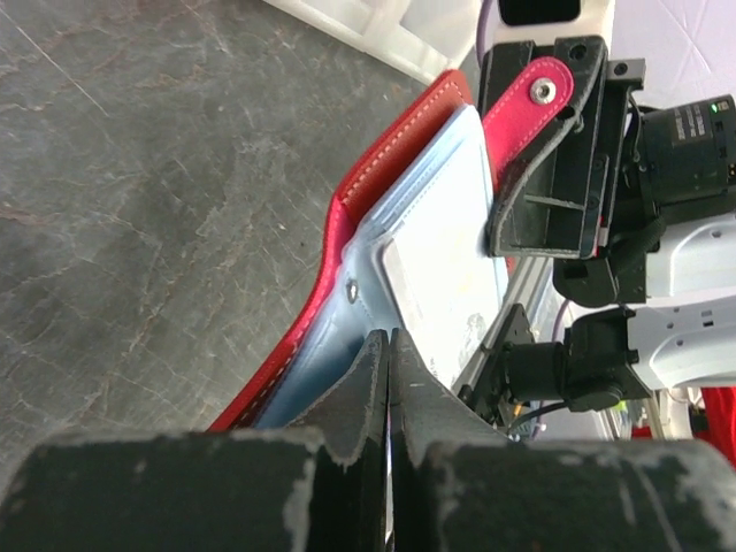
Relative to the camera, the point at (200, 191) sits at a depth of 26.7 centimetres.
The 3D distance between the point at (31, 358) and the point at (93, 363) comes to 2.3 centimetres.
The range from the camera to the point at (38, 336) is 19.7 centimetres.
